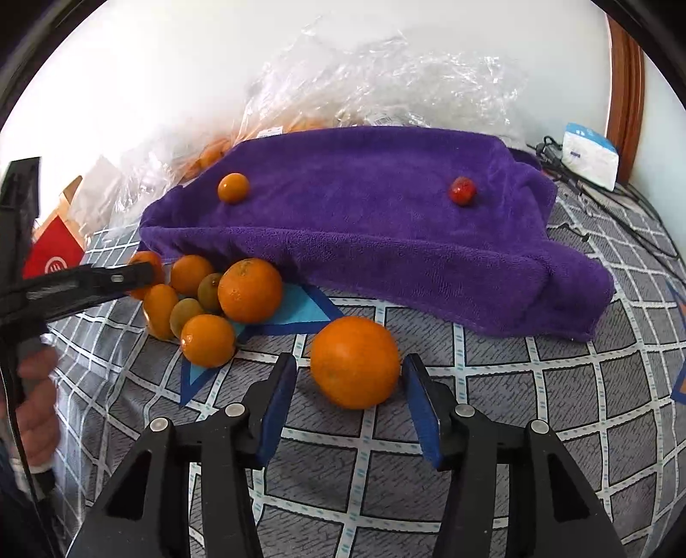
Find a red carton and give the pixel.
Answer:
(52,253)

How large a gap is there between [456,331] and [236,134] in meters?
0.452

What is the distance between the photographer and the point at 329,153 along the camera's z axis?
0.929ft

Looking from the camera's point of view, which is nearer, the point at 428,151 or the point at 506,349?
the point at 506,349

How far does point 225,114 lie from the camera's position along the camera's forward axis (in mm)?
394

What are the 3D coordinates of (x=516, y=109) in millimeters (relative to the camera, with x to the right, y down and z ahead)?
(284, -310, 299)

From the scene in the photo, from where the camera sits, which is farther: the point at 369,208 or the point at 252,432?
the point at 369,208

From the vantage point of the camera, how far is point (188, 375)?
0.134m

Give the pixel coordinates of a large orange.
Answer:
(354, 362)

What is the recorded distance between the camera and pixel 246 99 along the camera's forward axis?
1.086 ft

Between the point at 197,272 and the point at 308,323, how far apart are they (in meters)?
0.091

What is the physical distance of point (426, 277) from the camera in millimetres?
127

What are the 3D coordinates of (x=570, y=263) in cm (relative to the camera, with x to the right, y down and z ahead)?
(11.2, -1.4, 9.8)

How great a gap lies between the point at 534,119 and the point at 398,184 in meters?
0.354

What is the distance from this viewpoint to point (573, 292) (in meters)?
0.098

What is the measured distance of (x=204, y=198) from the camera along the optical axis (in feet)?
0.815

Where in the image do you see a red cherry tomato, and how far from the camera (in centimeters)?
(461, 190), 18.0 centimeters

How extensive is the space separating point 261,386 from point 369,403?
0.043 metres

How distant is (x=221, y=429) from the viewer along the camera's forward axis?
0.209 ft

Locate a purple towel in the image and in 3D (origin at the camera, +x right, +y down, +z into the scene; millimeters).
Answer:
(385, 222), at (27, -51, 187)

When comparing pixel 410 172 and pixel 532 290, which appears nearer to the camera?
pixel 532 290
